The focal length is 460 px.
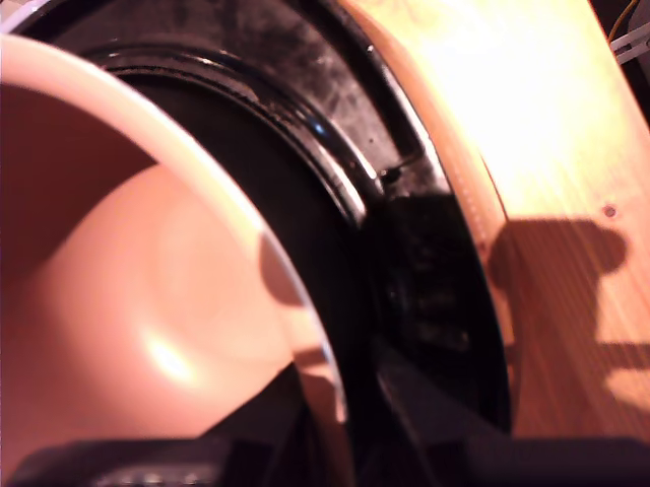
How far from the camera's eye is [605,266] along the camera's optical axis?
9.83 inches

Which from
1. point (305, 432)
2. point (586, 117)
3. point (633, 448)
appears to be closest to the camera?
point (633, 448)

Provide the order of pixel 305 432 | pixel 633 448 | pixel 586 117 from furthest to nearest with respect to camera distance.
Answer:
pixel 586 117 > pixel 305 432 > pixel 633 448

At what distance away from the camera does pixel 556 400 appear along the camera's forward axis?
0.264 metres

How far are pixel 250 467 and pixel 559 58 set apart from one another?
25.8cm

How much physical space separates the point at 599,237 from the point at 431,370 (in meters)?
0.175

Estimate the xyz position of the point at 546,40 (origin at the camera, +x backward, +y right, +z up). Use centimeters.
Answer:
(-24.6, 11.6, 10.8)

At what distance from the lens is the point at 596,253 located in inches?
9.87

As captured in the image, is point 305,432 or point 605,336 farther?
point 605,336

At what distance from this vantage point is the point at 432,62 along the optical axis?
265 mm

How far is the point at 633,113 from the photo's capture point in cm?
23.8

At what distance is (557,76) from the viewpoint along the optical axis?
0.247 m

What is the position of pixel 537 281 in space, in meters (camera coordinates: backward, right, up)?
(-0.261, 0.118, -0.023)

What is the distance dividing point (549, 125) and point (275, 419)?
0.755ft

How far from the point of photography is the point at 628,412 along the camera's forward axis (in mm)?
253

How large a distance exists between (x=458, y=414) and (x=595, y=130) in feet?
0.711

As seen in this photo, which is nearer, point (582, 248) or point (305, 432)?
point (305, 432)

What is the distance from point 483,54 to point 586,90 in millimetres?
57

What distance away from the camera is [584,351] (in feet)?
0.844

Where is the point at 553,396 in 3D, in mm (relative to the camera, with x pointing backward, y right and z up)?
(-264, 128, -89)

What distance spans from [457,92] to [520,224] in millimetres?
83

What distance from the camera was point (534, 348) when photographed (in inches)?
10.44

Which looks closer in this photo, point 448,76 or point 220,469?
point 220,469
